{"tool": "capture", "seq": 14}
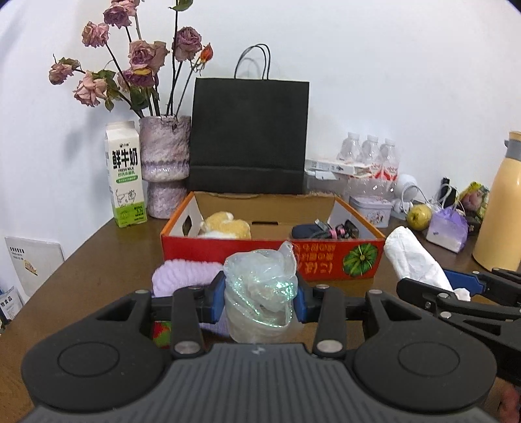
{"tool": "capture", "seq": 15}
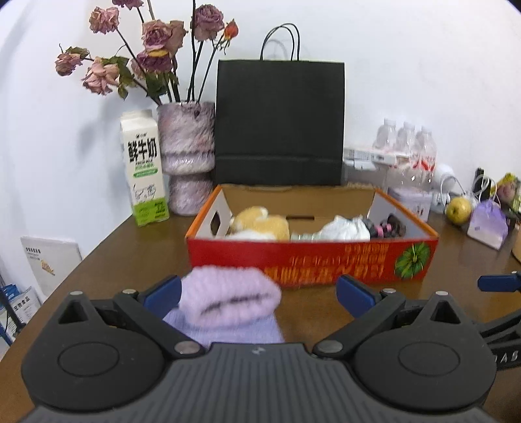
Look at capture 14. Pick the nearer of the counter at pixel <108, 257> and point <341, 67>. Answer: The counter at pixel <108, 257>.
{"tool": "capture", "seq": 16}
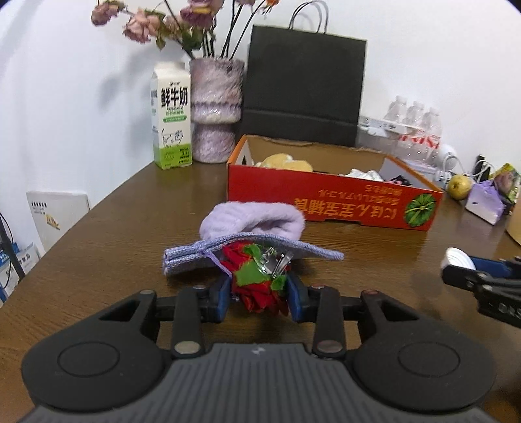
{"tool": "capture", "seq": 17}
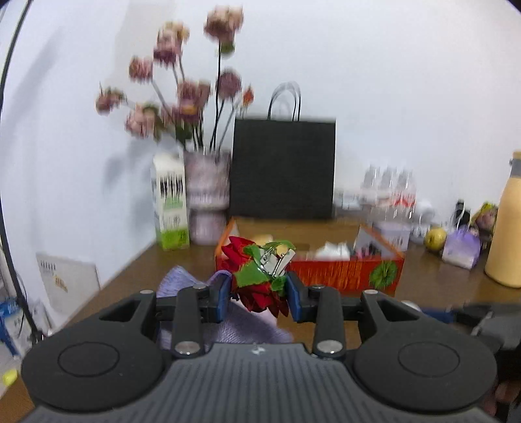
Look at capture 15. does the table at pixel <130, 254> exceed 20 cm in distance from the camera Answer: Yes.
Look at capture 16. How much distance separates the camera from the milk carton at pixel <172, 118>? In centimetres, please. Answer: 45.0 cm.
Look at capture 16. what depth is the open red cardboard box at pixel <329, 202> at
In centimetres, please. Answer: 31.2 cm.
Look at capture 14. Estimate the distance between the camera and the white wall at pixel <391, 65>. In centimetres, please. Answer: 54.6 cm.
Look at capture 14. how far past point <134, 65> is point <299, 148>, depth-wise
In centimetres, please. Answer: 17.1 cm.
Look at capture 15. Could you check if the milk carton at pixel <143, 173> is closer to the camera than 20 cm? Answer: No.
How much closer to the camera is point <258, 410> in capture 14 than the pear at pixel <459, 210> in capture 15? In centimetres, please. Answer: 39.4 cm.
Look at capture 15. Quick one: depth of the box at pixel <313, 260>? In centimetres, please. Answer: 27.1 cm.
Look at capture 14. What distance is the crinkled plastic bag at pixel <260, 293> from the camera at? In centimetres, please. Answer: 12.2 cm.
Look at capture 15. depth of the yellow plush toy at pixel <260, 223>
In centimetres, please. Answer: 34.3 cm.
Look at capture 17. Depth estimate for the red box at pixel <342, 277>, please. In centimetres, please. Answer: 37.8 cm.
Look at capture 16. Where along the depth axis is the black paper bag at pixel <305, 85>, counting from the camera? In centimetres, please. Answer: 45.4 cm.
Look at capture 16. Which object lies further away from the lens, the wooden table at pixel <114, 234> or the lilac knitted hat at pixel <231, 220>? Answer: The wooden table.
